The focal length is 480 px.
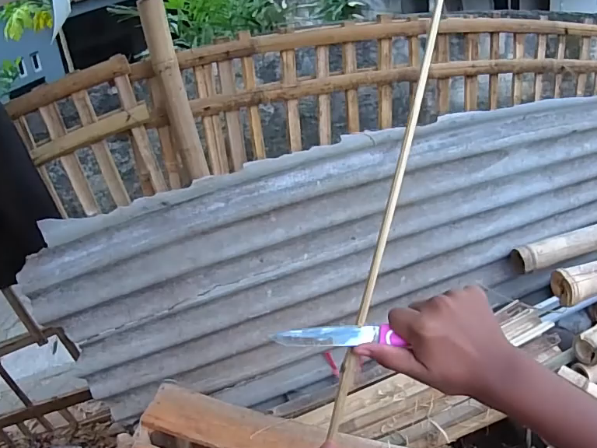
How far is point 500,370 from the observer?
0.348 m

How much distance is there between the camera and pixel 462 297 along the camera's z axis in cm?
36.9

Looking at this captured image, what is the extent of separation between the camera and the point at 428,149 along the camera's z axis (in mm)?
1005

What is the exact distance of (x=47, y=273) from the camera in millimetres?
875

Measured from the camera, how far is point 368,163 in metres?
0.986

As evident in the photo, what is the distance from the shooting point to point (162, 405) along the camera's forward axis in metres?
0.684

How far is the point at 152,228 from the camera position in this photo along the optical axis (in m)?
0.920

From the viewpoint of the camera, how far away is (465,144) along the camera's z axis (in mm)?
1019
